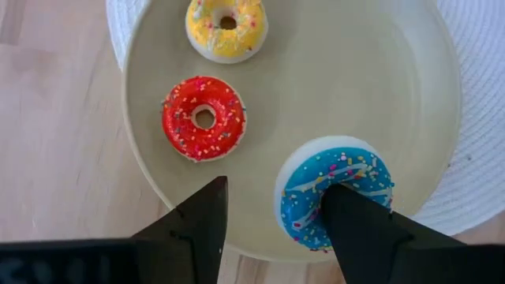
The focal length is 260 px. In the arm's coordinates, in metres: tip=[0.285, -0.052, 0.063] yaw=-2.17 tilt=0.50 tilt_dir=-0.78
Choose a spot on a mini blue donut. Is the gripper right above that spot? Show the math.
Mini blue donut: at (310, 172)
Spot straight below the gripper: (278, 189)
Gap right in the image ~ 0.009 m
Gap up in the image ~ 0.006 m
Image right, in the arm's axes = (cos(yaw), sin(yaw)) = (cos(-2.17), sin(-2.17)) = (-0.564, -0.826)
Image up, in the arm's axes = (-sin(yaw), cos(yaw)) = (0.826, -0.564)
Move = gap right * image right + gap up * image up = 0.009 * (-0.564, -0.826) + 0.006 * (0.826, -0.564) = (0.000, -0.011) m
Target = tip + move = (0.285, -0.052) + (0.000, -0.011) = (0.285, -0.063) m
Length of the move = sqrt(0.000**2 + (-0.011)**2) = 0.011 m
Lined up (within 0.02 m)? 0.011 < 0.02, so yes
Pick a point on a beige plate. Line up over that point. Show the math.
Beige plate: at (379, 79)
Spot straight below the gripper: (278, 189)
Gap right in the image ~ 0.080 m
Gap up in the image ~ 0.072 m
Image right, in the arm's axes = (cos(yaw), sin(yaw)) = (cos(-2.17), sin(-2.17)) = (-0.564, -0.826)
Image up, in the arm's axes = (-sin(yaw), cos(yaw)) = (0.826, -0.564)
Move = gap right * image right + gap up * image up = 0.080 * (-0.564, -0.826) + 0.072 * (0.826, -0.564) = (0.014, -0.107) m
Target = tip + move = (0.285, -0.052) + (0.014, -0.107) = (0.299, -0.159) m
Length of the move = sqrt(0.014**2 + (-0.107)**2) = 0.108 m
Lined up before moving (within 0.02 m)? 0.108 >= 0.02, so no
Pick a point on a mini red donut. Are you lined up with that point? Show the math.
Mini red donut: at (203, 118)
Spot straight below the gripper: (278, 189)
Gap right in the image ~ -0.036 m
Gap up in the image ~ 0.041 m
Image right, in the arm's axes = (cos(yaw), sin(yaw)) = (cos(-2.17), sin(-2.17)) = (-0.564, -0.826)
Image up, in the arm's axes = (-sin(yaw), cos(yaw)) = (0.826, -0.564)
Move = gap right * image right + gap up * image up = -0.036 * (-0.564, -0.826) + 0.041 * (0.826, -0.564) = (0.054, 0.007) m
Target = tip + move = (0.285, -0.052) + (0.054, 0.007) = (0.339, -0.045) m
Length of the move = sqrt(0.054**2 + 0.007**2) = 0.054 m
Lined up (within 0.02 m)? 0.054 >= 0.02, so no
